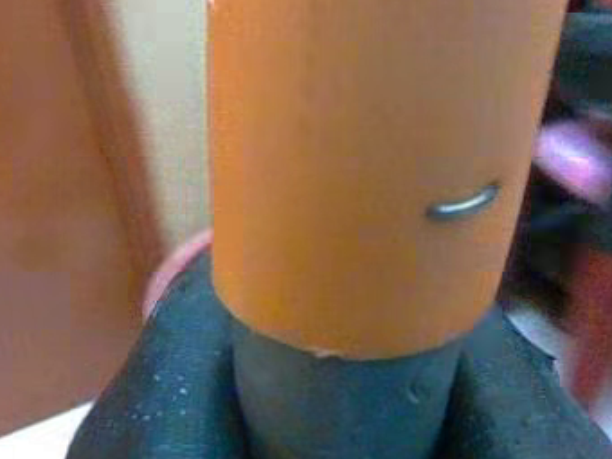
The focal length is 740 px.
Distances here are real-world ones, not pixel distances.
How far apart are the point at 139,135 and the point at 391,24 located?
81.5 centimetres

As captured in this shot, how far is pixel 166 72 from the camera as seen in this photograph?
0.809 meters

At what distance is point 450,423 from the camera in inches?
2.67

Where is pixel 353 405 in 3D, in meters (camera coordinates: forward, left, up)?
(0.060, -0.004, -0.014)

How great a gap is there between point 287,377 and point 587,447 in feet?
0.087

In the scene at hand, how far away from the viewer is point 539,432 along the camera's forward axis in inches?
2.50

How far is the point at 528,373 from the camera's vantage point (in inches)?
2.73

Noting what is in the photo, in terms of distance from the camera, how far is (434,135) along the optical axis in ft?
0.177

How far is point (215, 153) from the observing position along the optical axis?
2.30 inches

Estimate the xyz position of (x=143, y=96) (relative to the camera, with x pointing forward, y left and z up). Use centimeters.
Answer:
(81.2, 18.3, 14.9)

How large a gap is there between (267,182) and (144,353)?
0.024 m

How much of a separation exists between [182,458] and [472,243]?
2.9 centimetres

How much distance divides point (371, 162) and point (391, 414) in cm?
2.2

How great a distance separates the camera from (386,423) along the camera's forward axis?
6.2 cm

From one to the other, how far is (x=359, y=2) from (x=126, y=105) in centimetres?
79.5

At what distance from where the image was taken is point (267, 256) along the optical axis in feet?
0.185

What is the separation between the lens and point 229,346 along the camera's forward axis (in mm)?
70

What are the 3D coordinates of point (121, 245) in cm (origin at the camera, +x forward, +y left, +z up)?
(90.4, 23.2, -2.1)
